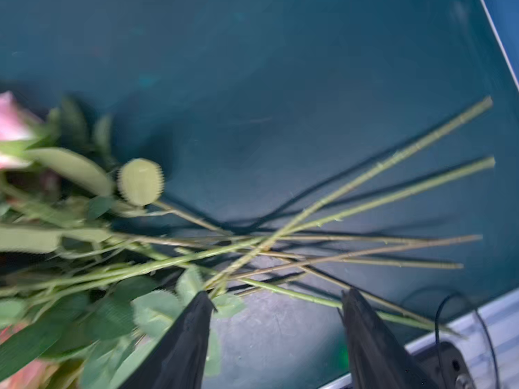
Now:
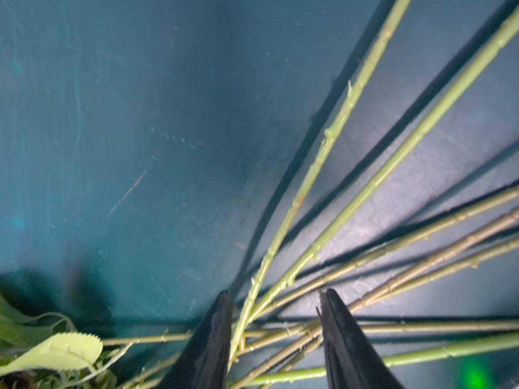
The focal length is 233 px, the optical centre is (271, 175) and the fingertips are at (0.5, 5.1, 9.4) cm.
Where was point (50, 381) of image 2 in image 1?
[72, 200]
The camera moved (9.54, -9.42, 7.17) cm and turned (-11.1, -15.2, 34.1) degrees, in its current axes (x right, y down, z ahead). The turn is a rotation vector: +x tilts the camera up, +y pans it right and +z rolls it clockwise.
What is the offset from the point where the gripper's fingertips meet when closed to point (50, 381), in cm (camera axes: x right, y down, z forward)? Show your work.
Same point in image 1: (72, 200)
Lens distortion: small, but non-square pixels can throw off triangulation
Depth by eye ≈ 18.0 cm
Right of the camera ≈ -17.2 cm
Down from the camera ≈ 14.9 cm
From the fingertips = (right, down, depth) - fingertips = (-17.2, 14.9, 18.0) - (0.5, 5.1, 9.4) = (-17.7, 9.8, 8.6) cm
Between the fingers? no
